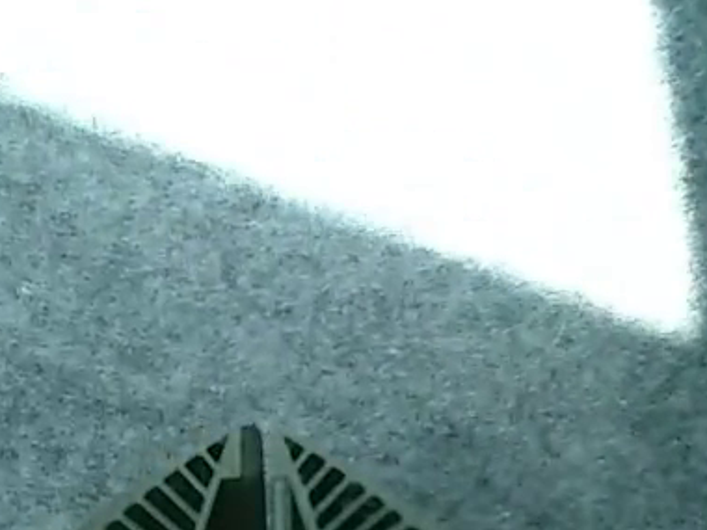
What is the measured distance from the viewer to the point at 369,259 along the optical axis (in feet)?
0.616

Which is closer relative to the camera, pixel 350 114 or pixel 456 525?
pixel 350 114

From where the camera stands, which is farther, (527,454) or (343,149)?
(527,454)

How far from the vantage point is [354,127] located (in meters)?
0.178

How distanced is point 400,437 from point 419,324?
0.031 meters

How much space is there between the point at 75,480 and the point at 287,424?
2.20 inches

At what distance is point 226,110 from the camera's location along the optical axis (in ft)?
0.576

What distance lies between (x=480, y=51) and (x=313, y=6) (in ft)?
0.114

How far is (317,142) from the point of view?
0.178 meters

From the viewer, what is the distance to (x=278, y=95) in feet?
0.574

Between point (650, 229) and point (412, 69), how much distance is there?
63mm

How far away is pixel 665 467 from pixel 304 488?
0.126m

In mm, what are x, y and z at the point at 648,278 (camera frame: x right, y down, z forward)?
(66, 3, 191)

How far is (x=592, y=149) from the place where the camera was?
0.594 ft

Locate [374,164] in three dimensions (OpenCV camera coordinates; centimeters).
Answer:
(0.4, -2.1, 18.1)

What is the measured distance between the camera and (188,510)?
0.108 m

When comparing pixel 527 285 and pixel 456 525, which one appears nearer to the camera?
pixel 527 285

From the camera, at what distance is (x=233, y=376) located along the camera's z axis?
0.197 meters

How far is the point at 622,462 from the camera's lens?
208 millimetres

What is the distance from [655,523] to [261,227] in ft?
0.409

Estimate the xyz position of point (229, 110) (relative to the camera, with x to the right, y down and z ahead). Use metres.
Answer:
(-0.026, -0.032, 0.176)
